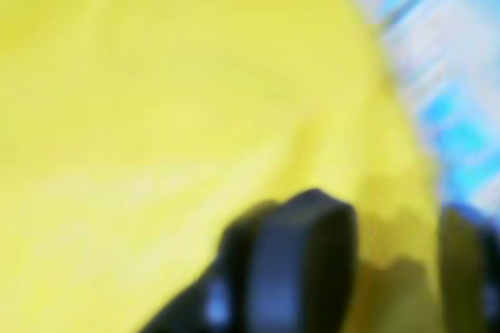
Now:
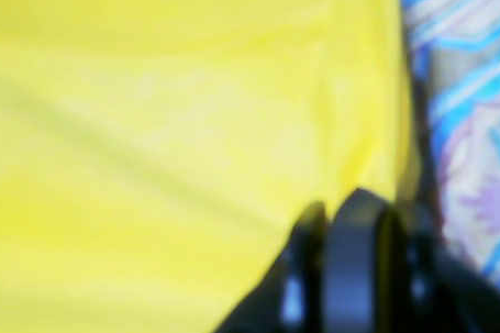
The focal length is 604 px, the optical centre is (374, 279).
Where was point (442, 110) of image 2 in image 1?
out of view
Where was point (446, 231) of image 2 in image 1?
out of view
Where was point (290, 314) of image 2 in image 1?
on the gripper
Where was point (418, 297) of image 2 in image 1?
on the gripper
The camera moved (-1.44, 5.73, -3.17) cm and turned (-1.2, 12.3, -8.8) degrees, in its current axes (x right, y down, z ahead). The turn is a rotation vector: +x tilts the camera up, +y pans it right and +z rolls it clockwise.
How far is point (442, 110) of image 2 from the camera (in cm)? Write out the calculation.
Match in image 1: out of view, so can't triangulate
Depth ≈ 17.0 cm
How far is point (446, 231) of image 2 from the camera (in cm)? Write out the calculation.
Match in image 1: out of view, so can't triangulate
Depth ≈ 16.0 cm
